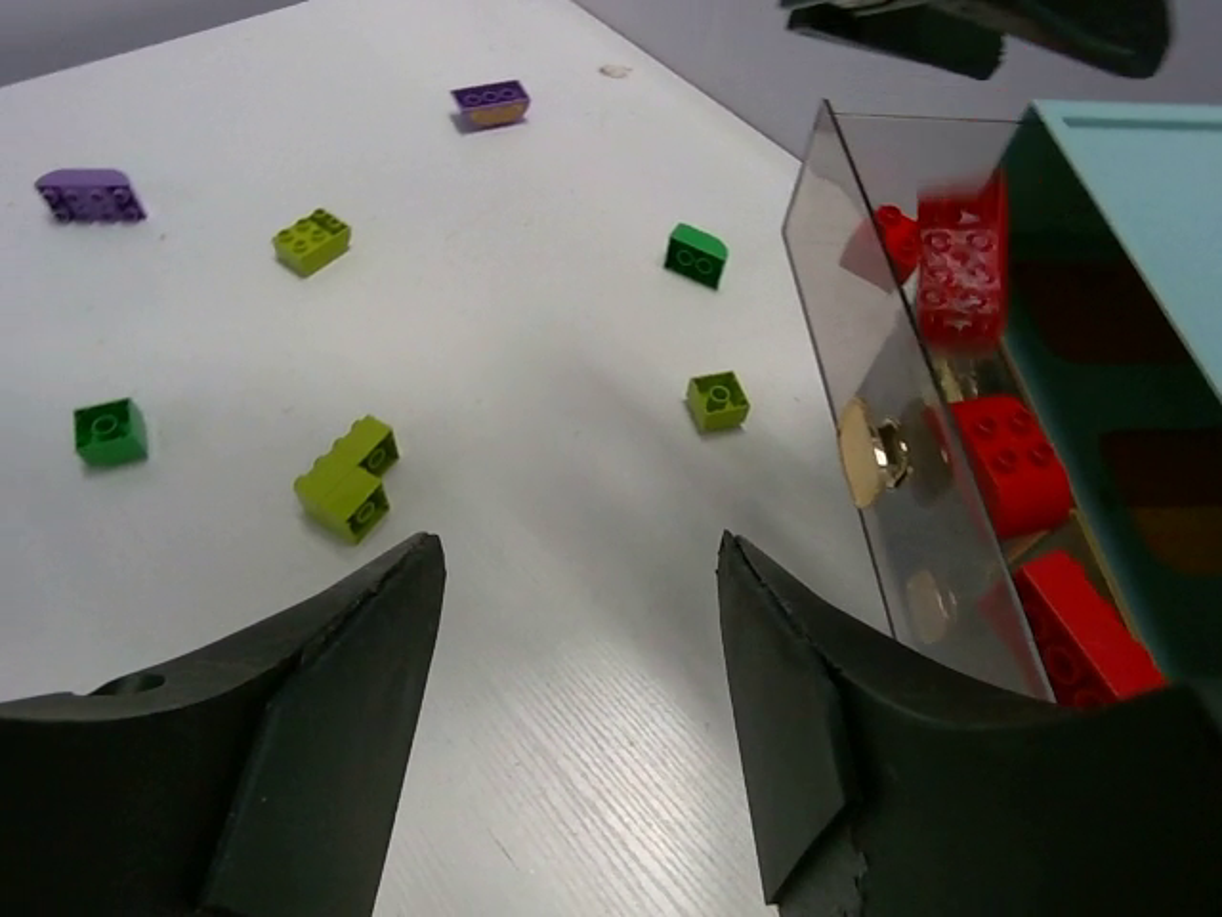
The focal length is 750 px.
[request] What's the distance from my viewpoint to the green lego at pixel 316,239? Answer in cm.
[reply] 54.3 cm
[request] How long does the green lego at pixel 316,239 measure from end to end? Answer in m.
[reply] 0.054 m
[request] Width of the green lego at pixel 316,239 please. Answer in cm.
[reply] 3.7 cm
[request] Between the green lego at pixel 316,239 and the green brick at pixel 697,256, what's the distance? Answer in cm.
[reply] 28.2 cm
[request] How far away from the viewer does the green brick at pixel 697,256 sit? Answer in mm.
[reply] 565 mm
